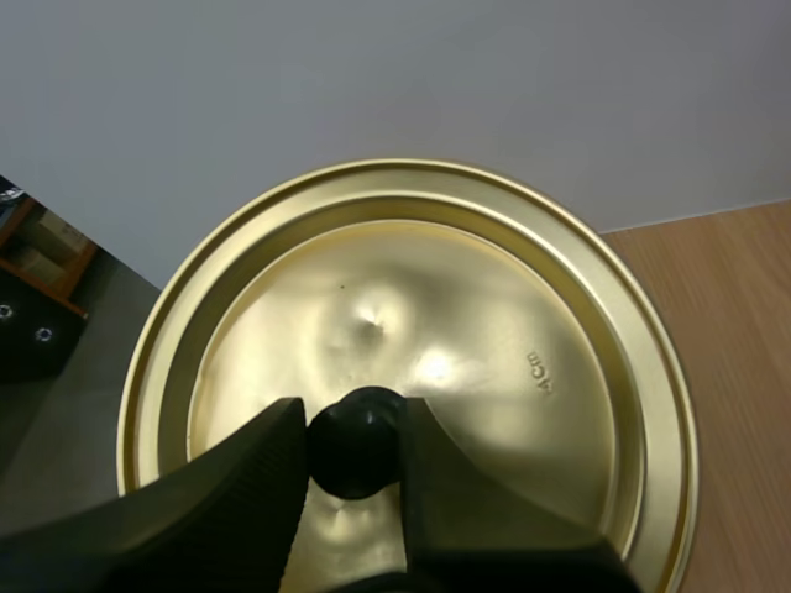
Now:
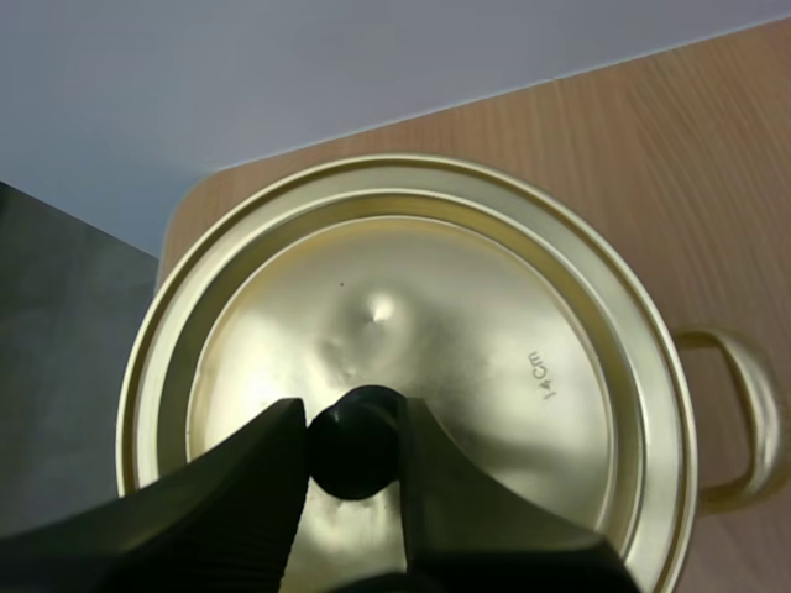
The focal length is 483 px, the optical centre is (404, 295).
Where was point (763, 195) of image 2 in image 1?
[682, 333]
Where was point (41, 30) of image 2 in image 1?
[217, 201]
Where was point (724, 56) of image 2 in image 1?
[661, 236]
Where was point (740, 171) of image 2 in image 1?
[668, 315]
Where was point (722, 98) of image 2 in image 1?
[658, 264]
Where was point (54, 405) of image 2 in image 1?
[108, 482]
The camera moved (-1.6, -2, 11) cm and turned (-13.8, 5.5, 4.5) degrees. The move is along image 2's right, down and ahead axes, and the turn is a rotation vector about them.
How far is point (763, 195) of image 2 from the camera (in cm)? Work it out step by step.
Same point in image 1: (682, 333)
Lens distortion: small
Corrected for the turn = (682, 333) rotated by (13.8, -5.5, -4.5) degrees = (624, 197)
Disparity in x = 624 - 763 = -139 px
Pixels from centre = 624 - 404 = 220 px
Depth = (focal length * move right - pixels from centre * move ahead) / disparity = (483 * (-1.6) - 220 * 11) / (-139) = (-772.8 - 2420) / (-139) = -3192.8 / (-139) = 23.0 cm
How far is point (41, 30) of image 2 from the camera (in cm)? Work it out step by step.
Same point in image 1: (217, 201)
Lens distortion: small
Corrected for the turn = (217, 201) rotated by (13.8, -5.5, -4.5) degrees = (131, 84)
Disparity in x = 131 - 41 = 90 px
Pixels from centre = 131 - 404 = -273 px
Depth = (focal length * move right - pixels from centre * move ahead) / disparity = (483 * (-1.6) - (-273) * 11) / 90 = (-772.8 - (-3003)) / 90 = 2230.2 / 90 = 24.8 cm
